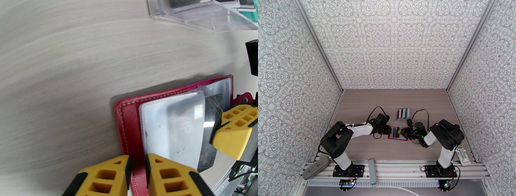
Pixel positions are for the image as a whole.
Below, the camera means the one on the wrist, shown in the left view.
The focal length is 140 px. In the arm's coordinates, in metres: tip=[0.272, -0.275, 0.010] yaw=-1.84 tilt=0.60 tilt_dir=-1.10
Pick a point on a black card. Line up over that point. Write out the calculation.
Black card: at (213, 105)
Spot straight below the gripper: (136, 163)
Gap right in the image ~ 0.067 m
Gap up in the image ~ 0.040 m
Image right, in the arm's axes = (cos(yaw), sin(yaw)) = (cos(-1.84), sin(-1.84)) = (-0.266, -0.964)
Image up, in the arm's axes = (-sin(yaw), cos(yaw)) = (0.964, -0.266)
Move = gap right * image right + gap up * image up = 0.067 * (-0.266, -0.964) + 0.040 * (0.964, -0.266) = (0.021, -0.075) m
Target = tip + move = (0.272, -0.275) + (0.021, -0.075) = (0.293, -0.350) m
Length of the move = sqrt(0.021**2 + (-0.075)**2) = 0.078 m
Already lined up (within 0.02 m)? 0.078 >= 0.02, so no
